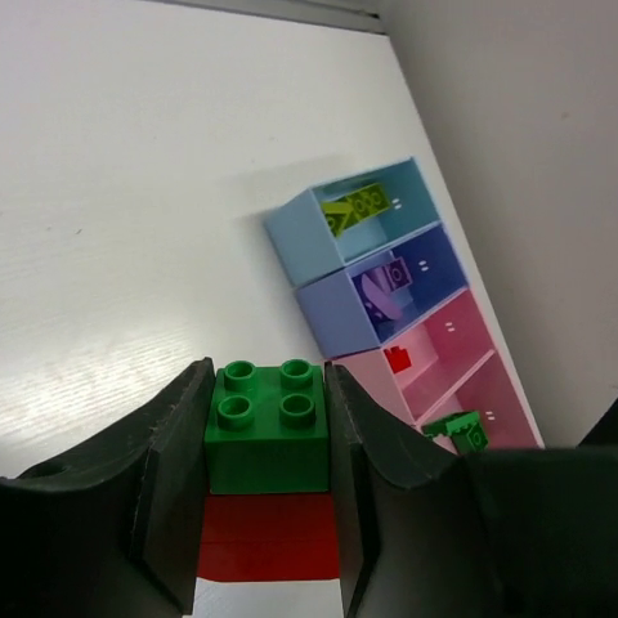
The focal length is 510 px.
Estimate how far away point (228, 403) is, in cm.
12.6
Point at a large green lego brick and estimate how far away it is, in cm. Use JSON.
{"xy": [265, 437], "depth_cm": 11.9}
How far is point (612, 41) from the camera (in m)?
0.570
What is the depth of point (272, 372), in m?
0.143
